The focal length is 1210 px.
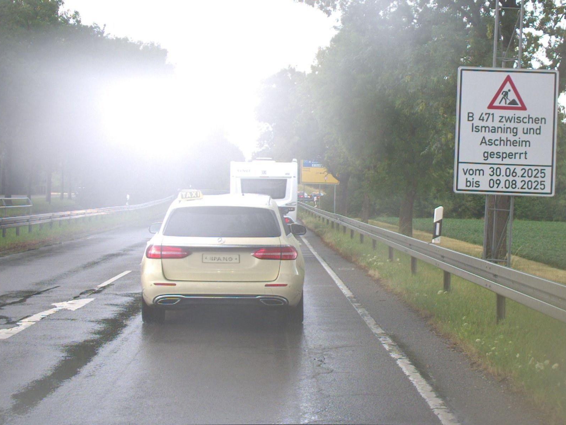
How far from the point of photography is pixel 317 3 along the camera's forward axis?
2925 centimetres

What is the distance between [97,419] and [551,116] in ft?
57.3

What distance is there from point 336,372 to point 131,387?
1898 mm

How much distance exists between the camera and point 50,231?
37.9 meters

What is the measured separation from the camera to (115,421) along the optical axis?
8.03m

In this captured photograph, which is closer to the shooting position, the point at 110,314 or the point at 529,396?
the point at 529,396

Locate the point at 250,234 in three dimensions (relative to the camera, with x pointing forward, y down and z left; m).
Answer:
(12.89, 0.24, 0.34)

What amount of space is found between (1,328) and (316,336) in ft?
11.5

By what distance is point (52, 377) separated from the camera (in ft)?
32.8

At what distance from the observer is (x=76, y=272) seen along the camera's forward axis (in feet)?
74.3

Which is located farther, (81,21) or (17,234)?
(81,21)

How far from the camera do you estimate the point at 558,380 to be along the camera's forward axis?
339 inches

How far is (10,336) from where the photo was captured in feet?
41.5

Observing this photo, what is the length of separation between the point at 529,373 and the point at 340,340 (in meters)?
3.53

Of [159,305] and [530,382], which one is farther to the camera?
[159,305]

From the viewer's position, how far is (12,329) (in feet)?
44.0

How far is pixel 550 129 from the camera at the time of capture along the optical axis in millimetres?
23979

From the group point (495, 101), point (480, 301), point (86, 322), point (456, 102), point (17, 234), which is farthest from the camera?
point (17, 234)

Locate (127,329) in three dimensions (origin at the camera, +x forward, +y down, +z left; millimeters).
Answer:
(12952, 1243, 1656)

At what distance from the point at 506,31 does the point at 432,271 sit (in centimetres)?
870

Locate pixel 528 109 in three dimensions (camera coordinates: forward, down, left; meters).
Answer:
(24.02, -2.03, -4.86)

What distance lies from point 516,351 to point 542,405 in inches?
95.8

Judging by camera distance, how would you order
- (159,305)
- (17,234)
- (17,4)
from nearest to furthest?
(159,305) → (17,234) → (17,4)
